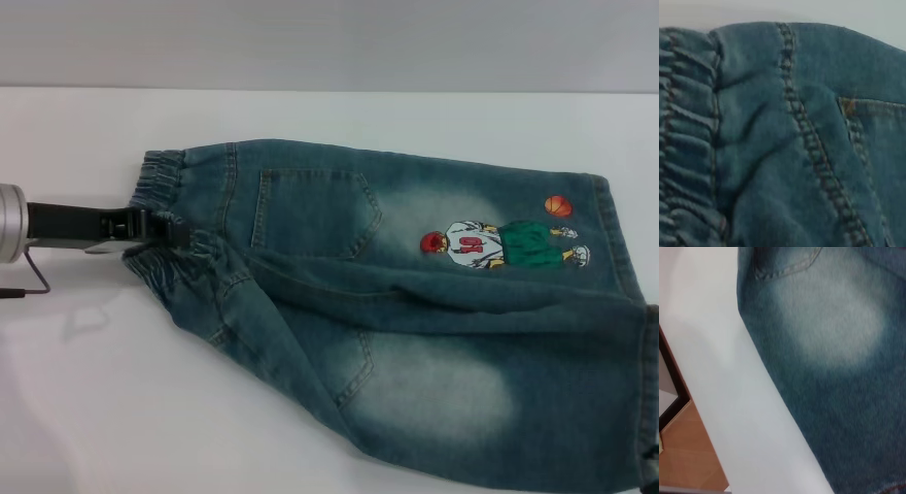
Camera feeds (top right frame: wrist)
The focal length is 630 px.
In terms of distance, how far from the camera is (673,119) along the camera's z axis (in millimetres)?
245

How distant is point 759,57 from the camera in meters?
0.291

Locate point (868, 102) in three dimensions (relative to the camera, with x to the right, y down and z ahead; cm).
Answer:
(4.6, -1.1, 33.6)

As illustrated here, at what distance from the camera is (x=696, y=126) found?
0.251 meters

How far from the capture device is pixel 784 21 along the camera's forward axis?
0.339 metres

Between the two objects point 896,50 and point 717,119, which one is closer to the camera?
point 717,119

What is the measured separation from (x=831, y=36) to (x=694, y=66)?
0.326ft

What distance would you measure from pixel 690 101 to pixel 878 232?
99 millimetres

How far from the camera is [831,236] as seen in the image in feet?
0.852

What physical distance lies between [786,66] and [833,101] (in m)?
0.031

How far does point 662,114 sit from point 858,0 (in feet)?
0.623

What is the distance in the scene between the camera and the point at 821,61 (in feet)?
1.060

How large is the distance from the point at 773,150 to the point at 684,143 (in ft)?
0.141

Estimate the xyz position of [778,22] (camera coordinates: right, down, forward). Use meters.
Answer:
(-0.002, -0.054, 0.336)

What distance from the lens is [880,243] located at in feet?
0.889

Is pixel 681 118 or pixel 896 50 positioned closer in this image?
pixel 681 118

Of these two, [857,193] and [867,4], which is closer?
[857,193]

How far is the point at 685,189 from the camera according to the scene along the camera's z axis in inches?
9.43

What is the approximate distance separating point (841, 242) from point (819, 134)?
55 millimetres

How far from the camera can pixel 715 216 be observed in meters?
0.242

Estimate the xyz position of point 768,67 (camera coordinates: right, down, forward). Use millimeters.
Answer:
(-7, -26, 293)
